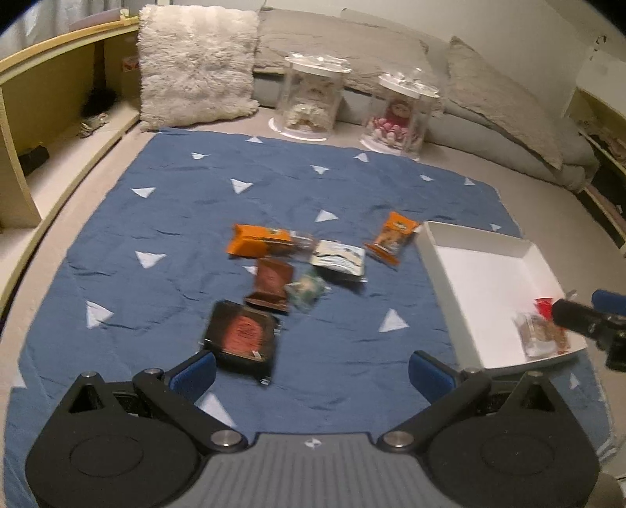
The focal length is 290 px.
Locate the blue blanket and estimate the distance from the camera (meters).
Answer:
[164,218], 0.404 meters

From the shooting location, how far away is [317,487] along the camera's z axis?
46mm

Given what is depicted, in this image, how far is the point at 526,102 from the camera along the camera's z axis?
87.3cm

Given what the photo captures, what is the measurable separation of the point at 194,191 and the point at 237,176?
0.315ft

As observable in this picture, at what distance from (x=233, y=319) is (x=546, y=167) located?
1.504 meters

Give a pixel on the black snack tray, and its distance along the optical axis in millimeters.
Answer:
(243, 335), 291 millimeters

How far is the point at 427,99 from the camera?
626mm

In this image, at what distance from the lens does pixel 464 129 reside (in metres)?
0.904

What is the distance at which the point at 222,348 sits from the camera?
27.0 centimetres

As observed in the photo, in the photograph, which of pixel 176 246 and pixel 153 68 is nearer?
pixel 176 246

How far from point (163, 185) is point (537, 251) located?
2.560 ft

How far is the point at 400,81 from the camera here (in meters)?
0.623

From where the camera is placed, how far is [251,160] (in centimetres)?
56.6

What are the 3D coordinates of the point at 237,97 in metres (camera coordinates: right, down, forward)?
(-0.210, -0.526, 0.678)

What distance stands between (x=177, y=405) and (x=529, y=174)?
1.516 meters

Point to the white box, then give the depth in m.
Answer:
(485,269), 0.501 m

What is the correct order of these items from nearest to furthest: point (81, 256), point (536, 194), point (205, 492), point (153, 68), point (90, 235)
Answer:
point (205, 492)
point (81, 256)
point (90, 235)
point (153, 68)
point (536, 194)

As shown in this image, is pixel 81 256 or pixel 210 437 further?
pixel 81 256

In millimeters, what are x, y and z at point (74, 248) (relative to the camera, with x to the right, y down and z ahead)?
(-343, -53, 316)

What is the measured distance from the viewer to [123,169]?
0.462 m
